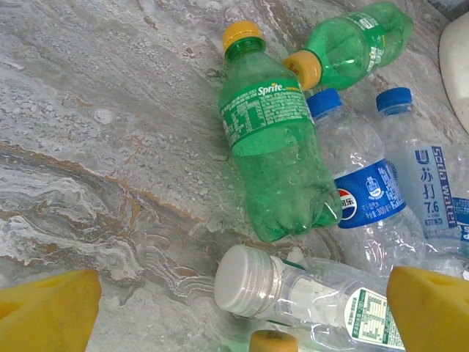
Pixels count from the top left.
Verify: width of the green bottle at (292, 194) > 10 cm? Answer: no
